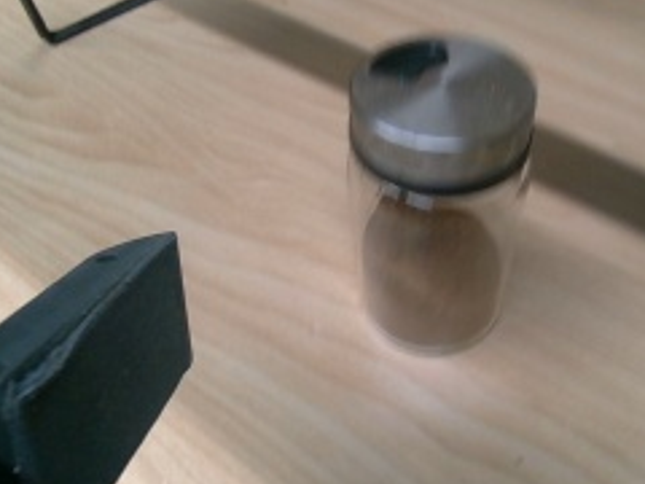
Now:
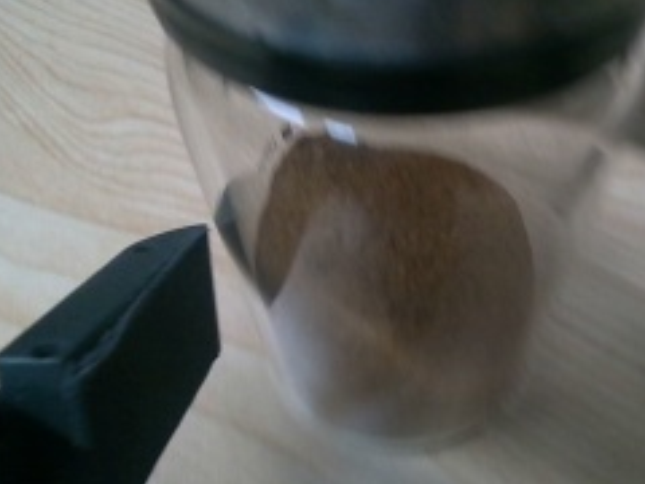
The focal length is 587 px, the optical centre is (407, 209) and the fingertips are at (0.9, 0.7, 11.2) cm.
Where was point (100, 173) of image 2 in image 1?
[253, 212]
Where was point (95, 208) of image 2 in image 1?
[253, 232]
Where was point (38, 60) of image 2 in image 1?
[203, 141]
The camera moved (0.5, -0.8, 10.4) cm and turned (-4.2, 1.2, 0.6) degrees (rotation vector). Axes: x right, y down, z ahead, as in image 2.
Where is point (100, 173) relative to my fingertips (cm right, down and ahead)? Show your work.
Same point in image 1: (253, 212)
Lens distortion: small
Without the rotation = (253, 212) rotated by (4.2, -1.2, -0.6) degrees = (239, 170)
Parallax in x = 239 - 100 = 139 px
Pixels from centre = 239 - 407 = -168 px
Depth = (focal length × move right - pixels from centre × move ahead) / parallax = (587 × 0.5 - (-168) × 10.4) / 139 = (293.5 - (-1747.2)) / 139 = 2040.7 / 139 = 14.7 cm
Right of the camera = (x - centre x) × depth / focal length = (100 - 407) × 14.7 / 587 = -7.7 cm
Down from the camera = (y - centre y) × depth / focal length = (173 - 209) × 14.7 / 587 = -0.9 cm
From the fingertips = (right, down, depth) - fingertips = (-7.7, -0.9, 14.7) - (0.9, 0.7, 11.2) = (-8.6, -1.6, 3.5) cm
Would the fingertips close on that exact spot? no
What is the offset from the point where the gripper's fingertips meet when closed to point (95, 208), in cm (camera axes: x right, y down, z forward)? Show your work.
Same point in image 1: (253, 232)
Lens distortion: small
Without the rotation = (253, 232) rotated by (4.2, -1.2, -0.6) degrees = (240, 191)
Parallax in x = 240 - 95 = 145 px
Pixels from centre = 240 - 407 = -167 px
Depth = (focal length × move right - pixels from centre × move ahead) / parallax = (587 × 0.5 - (-167) × 10.4) / 145 = (293.5 - (-1736.8)) / 145 = 2030.3 / 145 = 14.0 cm
Right of the camera = (x - centre x) × depth / focal length = (95 - 407) × 14.0 / 587 = -7.4 cm
Down from the camera = (y - centre y) × depth / focal length = (208 - 209) × 14.0 / 587 = 0.0 cm
From the fingertips = (right, down, depth) - fingertips = (-7.4, 0.0, 14.0) - (0.9, 0.7, 11.2) = (-8.3, -0.7, 2.8) cm
Would the fingertips close on that exact spot? no
